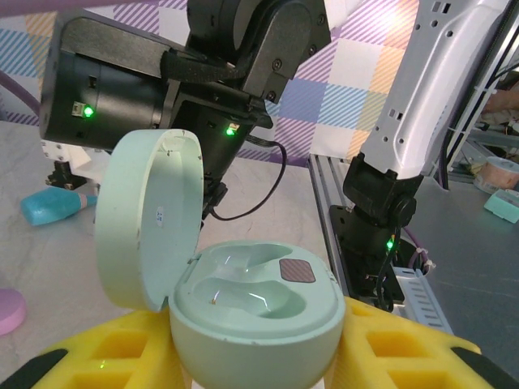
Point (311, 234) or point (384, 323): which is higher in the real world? Point (384, 323)
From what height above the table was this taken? 306mm
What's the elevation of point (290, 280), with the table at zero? 251mm
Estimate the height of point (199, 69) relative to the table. 264mm
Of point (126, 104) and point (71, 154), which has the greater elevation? Point (126, 104)
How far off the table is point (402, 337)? 250mm
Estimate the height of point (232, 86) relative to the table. 257mm
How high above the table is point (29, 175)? 0mm
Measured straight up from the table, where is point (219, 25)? 285mm
